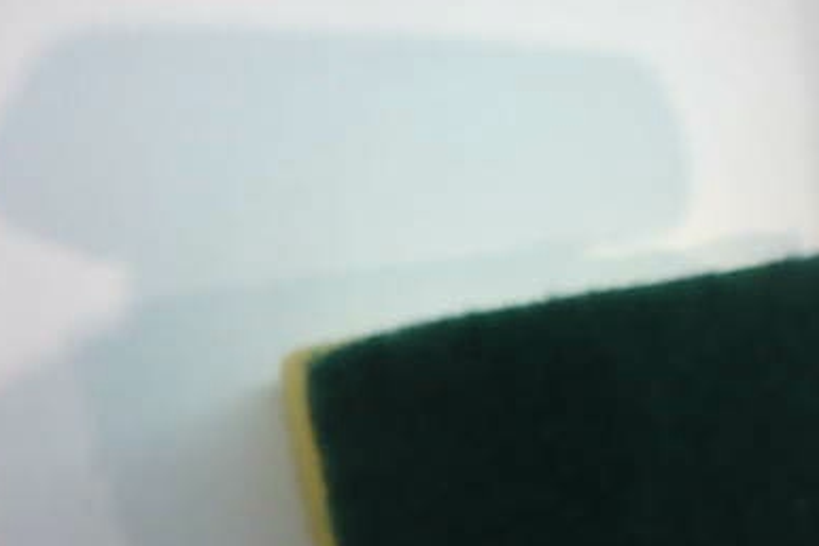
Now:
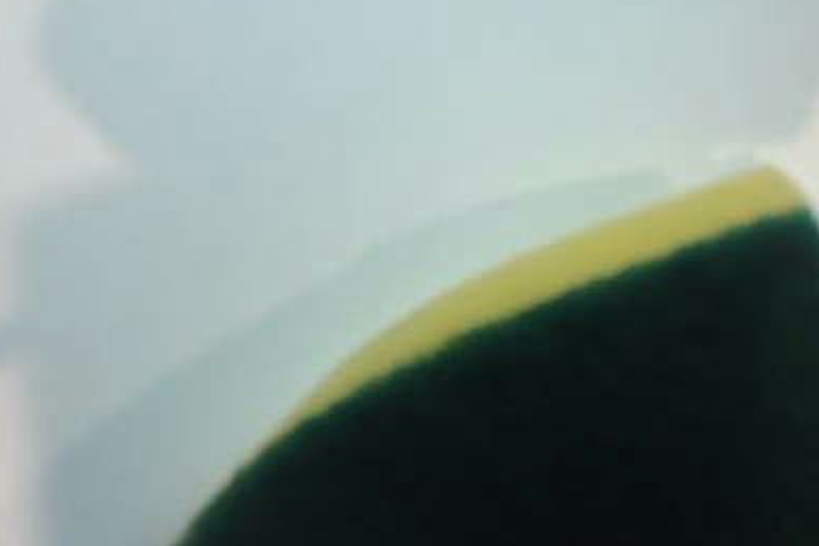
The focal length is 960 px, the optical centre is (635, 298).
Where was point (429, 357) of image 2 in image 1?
moved
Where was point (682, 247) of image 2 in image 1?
moved
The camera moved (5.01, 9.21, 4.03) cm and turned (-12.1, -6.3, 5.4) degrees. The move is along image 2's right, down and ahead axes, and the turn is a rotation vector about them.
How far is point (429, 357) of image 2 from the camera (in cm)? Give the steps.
In image 1: it moved, so can't triangulate
Depth ~ 8.0 cm
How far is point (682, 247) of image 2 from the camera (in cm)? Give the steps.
In image 1: it moved, so can't triangulate
Depth ~ 8.6 cm
